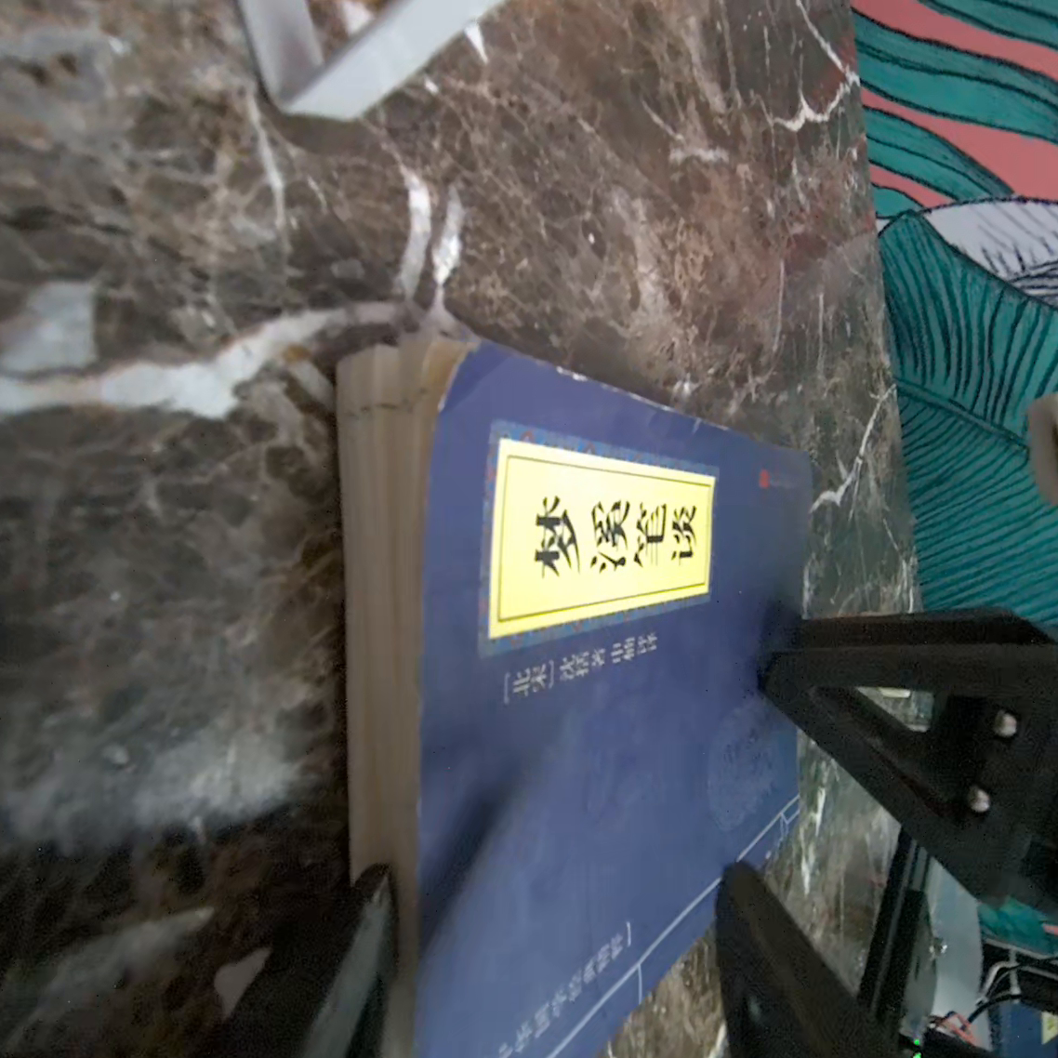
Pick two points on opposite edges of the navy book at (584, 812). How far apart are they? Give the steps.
Real span ≈ 13.1 cm
Opposite edges: (573, 374), (591, 1056)
Apparent span = √((591 - 573)² + (1056 - 374)²) = 682 px
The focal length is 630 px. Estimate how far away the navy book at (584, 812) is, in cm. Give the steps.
Depth = focal length · real span / apparent span = 630 · 13.1 / 682 = 12.1 cm
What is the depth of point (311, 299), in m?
0.101
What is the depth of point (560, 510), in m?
0.117
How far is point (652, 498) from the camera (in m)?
0.144
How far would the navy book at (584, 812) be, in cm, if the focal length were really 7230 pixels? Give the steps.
Depth = focal length · real span / apparent span = 7230 · 13.1 / 682 = 138.9 cm
